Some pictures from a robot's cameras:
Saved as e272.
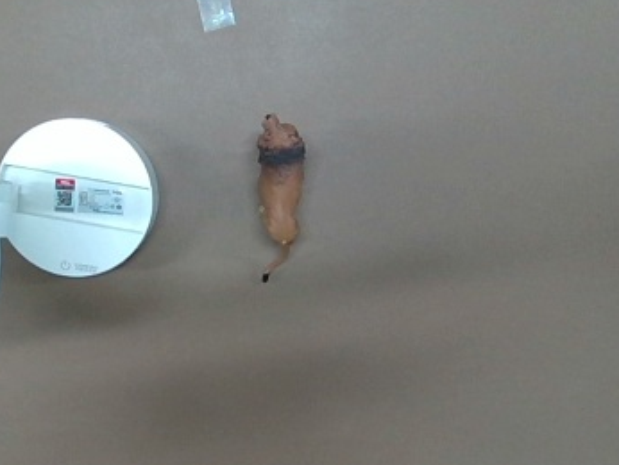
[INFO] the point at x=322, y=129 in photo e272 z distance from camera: 21.3 inches
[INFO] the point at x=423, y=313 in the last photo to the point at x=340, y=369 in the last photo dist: 3.1 inches
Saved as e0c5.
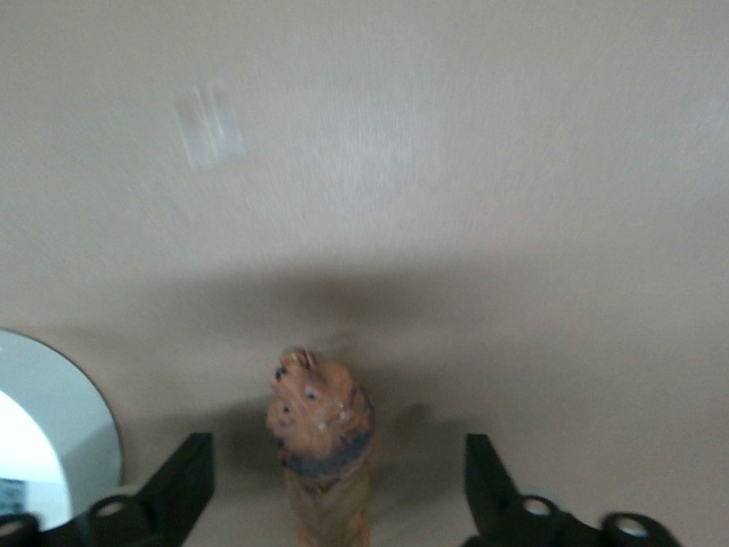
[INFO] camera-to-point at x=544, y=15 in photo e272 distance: 21.5 inches
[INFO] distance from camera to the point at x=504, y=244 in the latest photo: 7.5 inches
